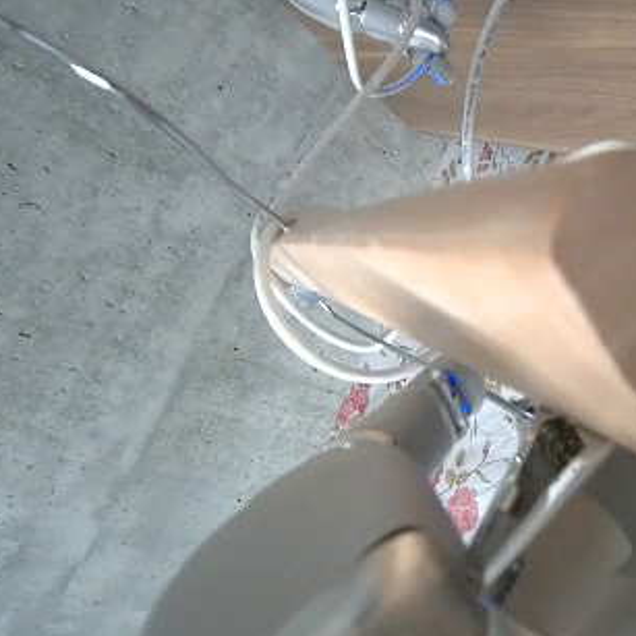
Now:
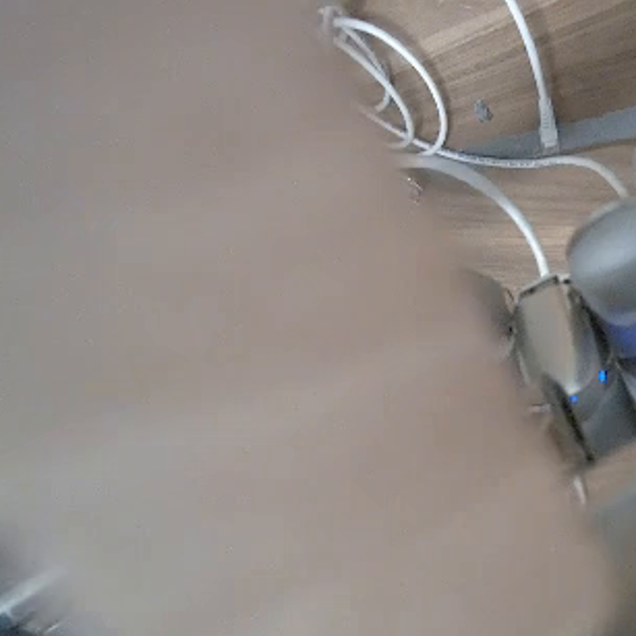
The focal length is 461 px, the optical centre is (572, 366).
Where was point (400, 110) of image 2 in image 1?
out of view
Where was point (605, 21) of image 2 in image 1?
out of view
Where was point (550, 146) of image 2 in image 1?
out of view
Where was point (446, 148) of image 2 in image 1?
out of view
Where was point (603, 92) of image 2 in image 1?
out of view
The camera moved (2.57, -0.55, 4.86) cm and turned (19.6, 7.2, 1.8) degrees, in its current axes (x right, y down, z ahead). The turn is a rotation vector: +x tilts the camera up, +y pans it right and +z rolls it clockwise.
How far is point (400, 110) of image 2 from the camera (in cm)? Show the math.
In image 1: out of view, so can't triangulate
Depth by eye ≈ 37.5 cm
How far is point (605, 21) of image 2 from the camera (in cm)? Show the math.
In image 1: out of view, so can't triangulate
Depth by eye ≈ 25.5 cm
